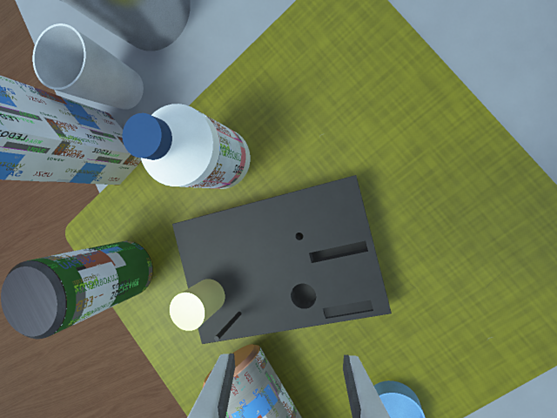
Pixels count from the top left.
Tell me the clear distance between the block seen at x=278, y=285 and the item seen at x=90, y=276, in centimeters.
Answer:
5.3
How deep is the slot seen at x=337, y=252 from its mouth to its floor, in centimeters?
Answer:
1.6
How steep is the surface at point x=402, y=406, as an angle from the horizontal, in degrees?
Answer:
0
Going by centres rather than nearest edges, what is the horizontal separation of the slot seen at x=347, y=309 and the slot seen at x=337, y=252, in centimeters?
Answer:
5.4
